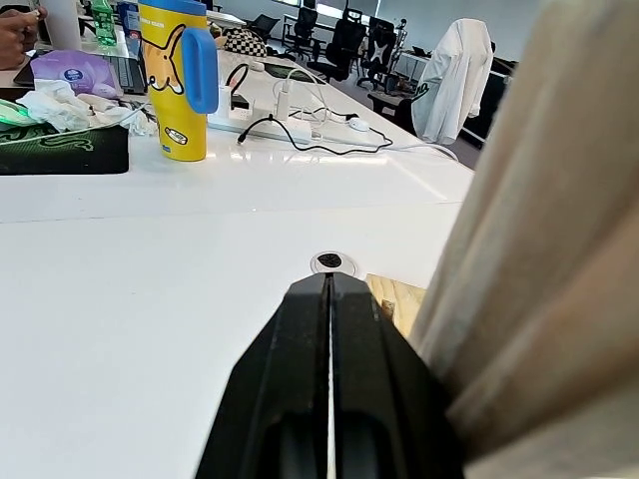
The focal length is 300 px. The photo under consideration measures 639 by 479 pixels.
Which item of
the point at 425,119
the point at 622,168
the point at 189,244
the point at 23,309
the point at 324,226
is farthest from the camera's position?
the point at 425,119

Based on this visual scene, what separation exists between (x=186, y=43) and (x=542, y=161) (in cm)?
47.3

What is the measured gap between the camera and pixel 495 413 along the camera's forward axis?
2.36 inches

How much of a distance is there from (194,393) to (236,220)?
0.769 ft

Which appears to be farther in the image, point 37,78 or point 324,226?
point 37,78

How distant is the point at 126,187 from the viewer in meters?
0.405

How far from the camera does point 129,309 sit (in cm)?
25.7

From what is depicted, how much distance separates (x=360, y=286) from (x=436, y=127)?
2013 millimetres

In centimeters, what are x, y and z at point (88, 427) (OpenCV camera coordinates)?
(-14.7, 10.3, 18.6)

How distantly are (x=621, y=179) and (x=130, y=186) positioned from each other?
1.594ft

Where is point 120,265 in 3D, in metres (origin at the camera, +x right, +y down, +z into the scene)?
(-0.200, 0.004, 0.294)

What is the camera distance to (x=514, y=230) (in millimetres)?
60

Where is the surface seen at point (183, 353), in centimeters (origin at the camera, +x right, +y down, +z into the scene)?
(-11.2, 7.2, 23.7)

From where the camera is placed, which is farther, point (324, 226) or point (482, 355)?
point (324, 226)

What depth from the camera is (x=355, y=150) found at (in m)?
0.719

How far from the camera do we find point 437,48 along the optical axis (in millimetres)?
1650

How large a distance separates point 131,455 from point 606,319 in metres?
0.234

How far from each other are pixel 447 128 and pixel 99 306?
197.1 cm

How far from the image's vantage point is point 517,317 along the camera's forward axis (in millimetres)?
60

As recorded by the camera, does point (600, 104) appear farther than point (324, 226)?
No

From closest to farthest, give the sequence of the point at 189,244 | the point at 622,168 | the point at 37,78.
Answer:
the point at 622,168 → the point at 189,244 → the point at 37,78

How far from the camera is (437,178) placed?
0.689m

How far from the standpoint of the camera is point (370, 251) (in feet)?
1.316
